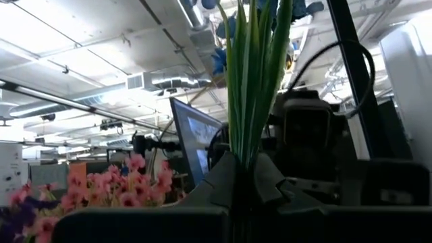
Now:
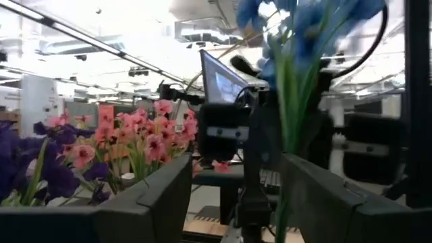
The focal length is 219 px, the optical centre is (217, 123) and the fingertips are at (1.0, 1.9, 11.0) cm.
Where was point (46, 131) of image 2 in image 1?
[1, 213]
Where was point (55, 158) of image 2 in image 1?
[12, 239]
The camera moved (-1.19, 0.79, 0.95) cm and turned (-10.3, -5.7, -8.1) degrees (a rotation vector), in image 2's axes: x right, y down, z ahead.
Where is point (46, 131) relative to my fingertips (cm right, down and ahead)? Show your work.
In image 1: (1, 213)
Lens distortion: small
Without the rotation = (1, 213) rotated by (10.3, 5.7, 8.1) degrees = (41, 139)
Parallax in y = 139 − 131 = 8 px, too small to triangulate
Estimated depth ≈ 19.2 cm
Right of the camera ≈ -15.3 cm
Down from the camera ≈ 0.8 cm
Offset = (right, down, depth) − fingertips = (-15.3, 0.8, 19.2) − (1.0, 1.9, 11.0) = (-16.3, -1.1, 8.2) cm
Would the fingertips close on that exact spot? no
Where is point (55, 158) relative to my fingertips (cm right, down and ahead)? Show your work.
In image 1: (12, 239)
Lens distortion: small
Without the rotation = (12, 239) rotated by (10.3, 5.7, 8.1) degrees = (50, 162)
Parallax in x = 50 − 55 = -5 px, too small to triangulate
Estimated depth ≈ 20.1 cm
Right of the camera ≈ -15.1 cm
Down from the camera ≈ 3.2 cm
Offset = (right, down, depth) − fingertips = (-15.1, 3.2, 20.1) − (1.0, 1.9, 11.0) = (-16.1, 1.3, 9.1) cm
Would the fingertips close on that exact spot? no
